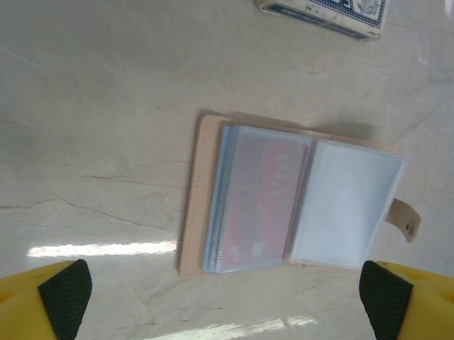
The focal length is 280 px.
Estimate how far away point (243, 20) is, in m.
0.158
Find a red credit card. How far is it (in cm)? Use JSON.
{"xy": [266, 199], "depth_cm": 18.4}
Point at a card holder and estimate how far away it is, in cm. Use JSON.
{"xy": [284, 202], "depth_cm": 19.1}
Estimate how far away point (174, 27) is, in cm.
14.3
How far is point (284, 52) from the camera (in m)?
0.174
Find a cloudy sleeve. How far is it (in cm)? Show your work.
Location: (347, 205)
Edges: (332, 266), (360, 146)
Span in the image = sqrt((360 - 332)^2 + (266 - 146)^2) = 123 px
Real span ≈ 9.6 cm
Depth = focal length * real span / span in the image = 280 * 9.6 / 123 = 21.9 cm
